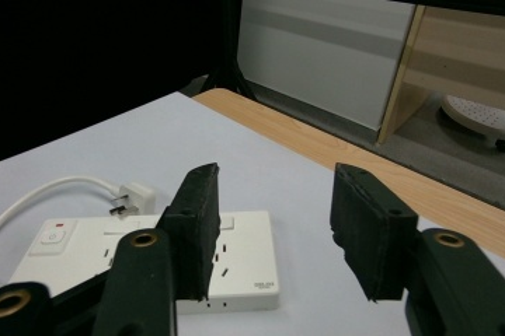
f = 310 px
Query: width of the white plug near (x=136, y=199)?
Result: Close to 3.1 cm.
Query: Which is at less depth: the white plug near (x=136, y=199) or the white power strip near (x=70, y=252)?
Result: The white power strip is nearer.
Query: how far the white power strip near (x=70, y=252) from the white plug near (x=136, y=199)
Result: I'd say 7.2 cm.
